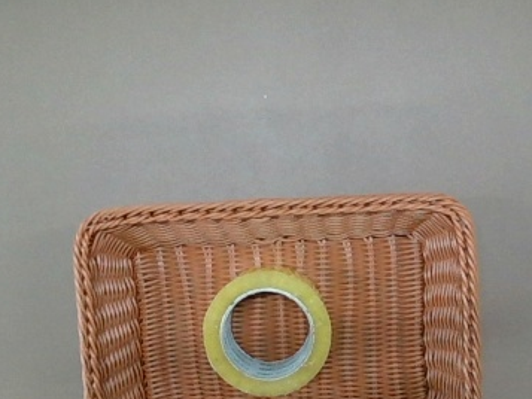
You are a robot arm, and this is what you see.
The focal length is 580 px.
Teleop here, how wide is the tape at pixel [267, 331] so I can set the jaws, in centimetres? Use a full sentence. The tape at pixel [267, 331] is approximately 11.6 centimetres in width.
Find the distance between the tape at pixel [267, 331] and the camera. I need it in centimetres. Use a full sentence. The estimated depth of the tape at pixel [267, 331] from the camera is 56.5 centimetres.
